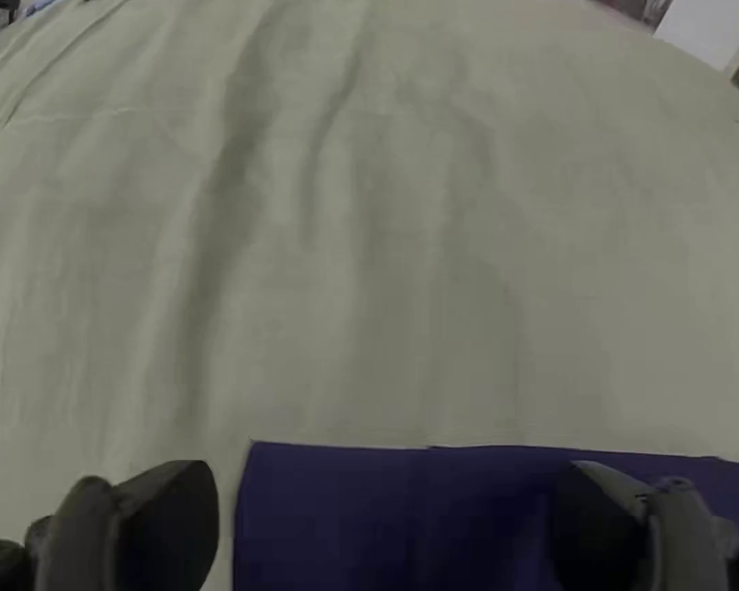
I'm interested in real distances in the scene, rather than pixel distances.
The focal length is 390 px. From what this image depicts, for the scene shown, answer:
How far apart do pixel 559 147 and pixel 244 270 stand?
20.4 cm

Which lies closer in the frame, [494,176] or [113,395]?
[113,395]

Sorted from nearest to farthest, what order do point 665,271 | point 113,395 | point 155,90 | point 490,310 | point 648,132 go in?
point 113,395, point 490,310, point 665,271, point 155,90, point 648,132

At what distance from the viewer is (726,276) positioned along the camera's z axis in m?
0.187

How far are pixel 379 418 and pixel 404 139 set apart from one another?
14.9cm

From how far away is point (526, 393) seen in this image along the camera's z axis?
13.9 cm

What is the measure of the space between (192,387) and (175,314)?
0.101ft

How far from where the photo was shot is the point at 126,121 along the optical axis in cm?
19.5

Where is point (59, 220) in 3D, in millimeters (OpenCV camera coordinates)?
(-157, -38, 156)

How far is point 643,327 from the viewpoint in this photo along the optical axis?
6.28 inches

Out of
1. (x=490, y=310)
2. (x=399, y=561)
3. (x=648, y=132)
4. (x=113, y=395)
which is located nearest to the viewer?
(x=399, y=561)

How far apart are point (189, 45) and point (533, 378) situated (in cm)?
32.4

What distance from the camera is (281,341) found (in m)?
0.140

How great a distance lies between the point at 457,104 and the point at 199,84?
169mm

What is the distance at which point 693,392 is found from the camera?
145 millimetres

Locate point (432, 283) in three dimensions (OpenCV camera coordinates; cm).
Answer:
(2.6, -0.5, 15.9)

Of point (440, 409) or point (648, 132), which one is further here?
point (648, 132)

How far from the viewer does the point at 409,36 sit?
27.7 cm

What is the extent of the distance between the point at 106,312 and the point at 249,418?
0.076m

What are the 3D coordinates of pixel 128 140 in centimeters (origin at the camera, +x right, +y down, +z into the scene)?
(-13.9, -8.9, 18.6)

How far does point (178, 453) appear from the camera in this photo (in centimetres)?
11.6

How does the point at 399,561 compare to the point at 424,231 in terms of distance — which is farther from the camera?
the point at 424,231

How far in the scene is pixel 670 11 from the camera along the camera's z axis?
760 mm
